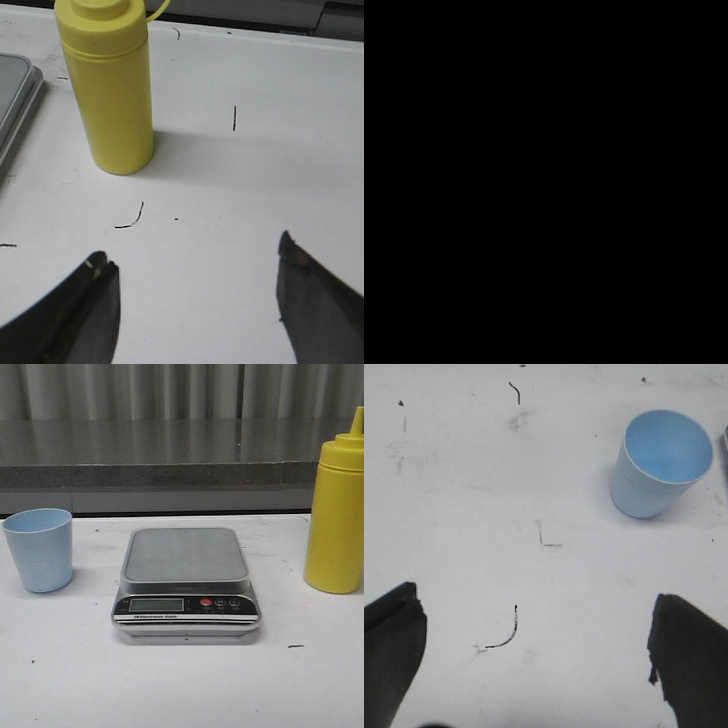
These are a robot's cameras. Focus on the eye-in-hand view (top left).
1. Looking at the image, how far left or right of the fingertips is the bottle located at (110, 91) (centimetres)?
6.3 centimetres to the left
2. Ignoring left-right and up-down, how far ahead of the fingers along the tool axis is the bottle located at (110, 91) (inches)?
7.3 inches
